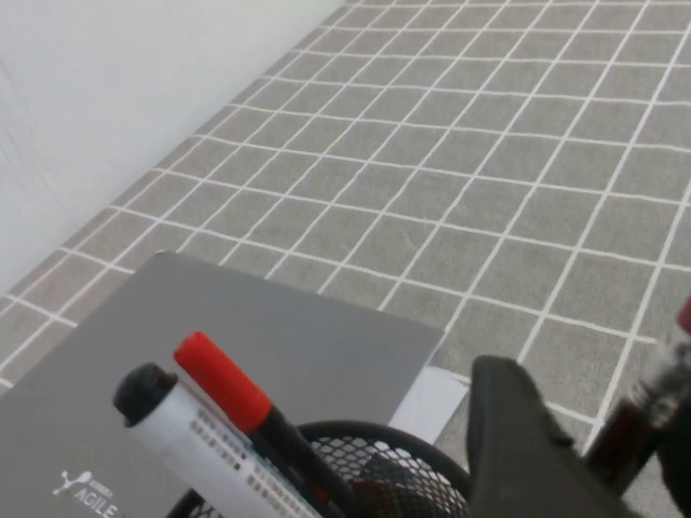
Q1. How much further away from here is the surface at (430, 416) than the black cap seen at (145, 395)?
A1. Approx. 0.135m

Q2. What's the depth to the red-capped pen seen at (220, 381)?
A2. Approx. 0.154m

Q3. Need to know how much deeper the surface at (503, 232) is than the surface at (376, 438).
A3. Approx. 0.188m

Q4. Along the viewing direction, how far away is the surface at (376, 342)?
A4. Approx. 0.322m

